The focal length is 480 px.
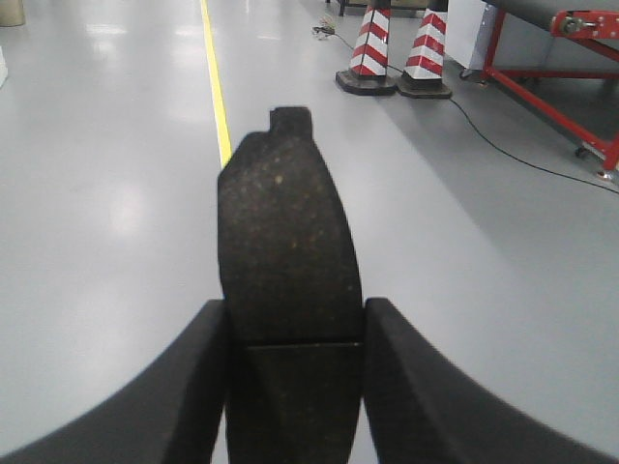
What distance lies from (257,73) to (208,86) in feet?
1.45

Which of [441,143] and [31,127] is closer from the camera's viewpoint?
[31,127]

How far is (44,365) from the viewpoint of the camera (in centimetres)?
127.0

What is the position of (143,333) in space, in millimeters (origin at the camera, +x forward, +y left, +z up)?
(1380, 440, -351)

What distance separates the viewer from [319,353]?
0.401ft

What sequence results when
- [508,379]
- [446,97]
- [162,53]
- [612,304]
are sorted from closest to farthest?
[508,379], [612,304], [446,97], [162,53]

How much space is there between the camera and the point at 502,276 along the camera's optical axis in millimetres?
1748

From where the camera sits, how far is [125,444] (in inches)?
2.74

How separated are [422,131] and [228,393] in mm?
2777

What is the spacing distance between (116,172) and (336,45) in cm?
258.0

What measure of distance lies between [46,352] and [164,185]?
88.3 centimetres

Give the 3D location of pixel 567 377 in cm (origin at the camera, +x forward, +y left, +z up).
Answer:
(139.2, -78.4, -48.3)

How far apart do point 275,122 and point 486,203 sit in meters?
2.20

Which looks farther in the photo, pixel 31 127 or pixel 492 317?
pixel 31 127

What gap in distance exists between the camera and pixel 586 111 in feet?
10.43

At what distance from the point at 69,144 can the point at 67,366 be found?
1308 mm

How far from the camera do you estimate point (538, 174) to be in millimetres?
2439

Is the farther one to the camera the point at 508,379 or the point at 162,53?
the point at 162,53

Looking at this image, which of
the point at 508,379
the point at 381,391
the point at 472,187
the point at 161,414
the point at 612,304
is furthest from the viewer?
the point at 472,187

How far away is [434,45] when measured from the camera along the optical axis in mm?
3123

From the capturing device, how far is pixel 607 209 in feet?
7.27

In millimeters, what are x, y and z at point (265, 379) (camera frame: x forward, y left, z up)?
(123, 8, -43)

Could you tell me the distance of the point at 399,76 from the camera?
351.6 centimetres
